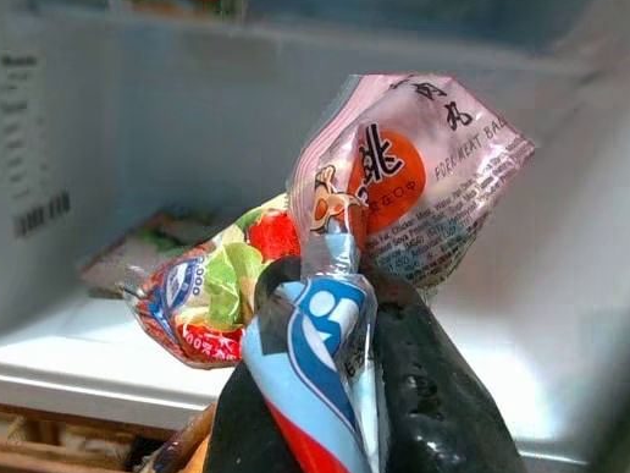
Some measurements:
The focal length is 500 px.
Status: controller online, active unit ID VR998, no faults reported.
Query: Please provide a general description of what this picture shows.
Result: A gripper holds colourful plastic food packaging, including a pink packet labelled as pork meat balls, in front of a pale compartment that resembles the inside of a refrigerator or freezer.
Query: Tell me the distance between the pink packet at (418, 160) and pixel (329, 218). In inches, please. Round it. Leave out the unit.
Result: 1
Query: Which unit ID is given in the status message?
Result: Unit ID VR998
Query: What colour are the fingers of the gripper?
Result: The fingers of the gripper are black.
Query: distance from camera to the pink packet at (418, 160) (inches)? Round it. Leave out the unit.
Result: 4
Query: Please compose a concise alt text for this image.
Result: Gripper holding printed food packets before a pale, shelf-like compartment.
